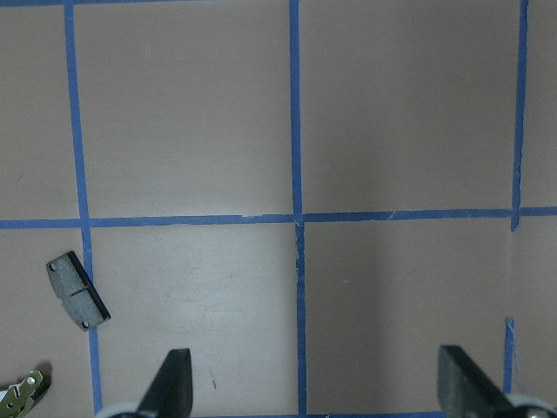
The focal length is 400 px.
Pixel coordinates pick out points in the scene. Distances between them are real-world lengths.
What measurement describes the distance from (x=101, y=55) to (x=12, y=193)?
184 millimetres

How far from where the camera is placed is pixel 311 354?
47.0 cm

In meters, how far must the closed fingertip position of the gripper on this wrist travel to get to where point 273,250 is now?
0.298

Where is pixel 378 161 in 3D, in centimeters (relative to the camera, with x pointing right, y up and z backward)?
(10.8, 5.4, -44.6)

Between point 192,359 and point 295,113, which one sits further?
point 192,359

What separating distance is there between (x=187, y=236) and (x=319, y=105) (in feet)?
0.678

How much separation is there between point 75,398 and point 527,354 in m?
0.535

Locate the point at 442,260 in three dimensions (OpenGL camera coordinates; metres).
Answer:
(0.183, -0.057, -0.457)

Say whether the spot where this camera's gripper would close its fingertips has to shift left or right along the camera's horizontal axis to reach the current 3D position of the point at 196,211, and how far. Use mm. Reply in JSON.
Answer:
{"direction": "left", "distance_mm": 107}

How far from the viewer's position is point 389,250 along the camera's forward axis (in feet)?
1.498

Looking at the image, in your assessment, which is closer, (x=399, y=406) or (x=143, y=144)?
(x=143, y=144)

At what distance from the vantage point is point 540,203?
1.478 feet

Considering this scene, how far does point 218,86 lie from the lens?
0.438 meters

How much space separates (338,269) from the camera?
1.507 ft

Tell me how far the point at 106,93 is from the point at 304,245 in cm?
27.3

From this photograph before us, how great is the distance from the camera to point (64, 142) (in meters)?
0.445

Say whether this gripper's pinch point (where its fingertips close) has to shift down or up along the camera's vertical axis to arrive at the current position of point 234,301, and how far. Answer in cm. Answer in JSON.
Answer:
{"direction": "down", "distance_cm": 4.7}

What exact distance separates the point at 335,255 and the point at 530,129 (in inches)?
10.02

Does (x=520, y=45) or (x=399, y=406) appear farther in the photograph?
(x=399, y=406)

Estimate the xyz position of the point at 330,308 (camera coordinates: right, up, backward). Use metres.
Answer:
(0.057, -0.113, -0.464)

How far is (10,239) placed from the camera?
0.456 metres

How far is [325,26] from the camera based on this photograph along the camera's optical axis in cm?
43.1

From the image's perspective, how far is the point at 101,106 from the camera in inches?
17.36

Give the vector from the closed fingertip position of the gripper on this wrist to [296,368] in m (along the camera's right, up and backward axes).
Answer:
(0.006, -0.127, -0.312)

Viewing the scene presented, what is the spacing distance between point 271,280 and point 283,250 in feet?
0.125
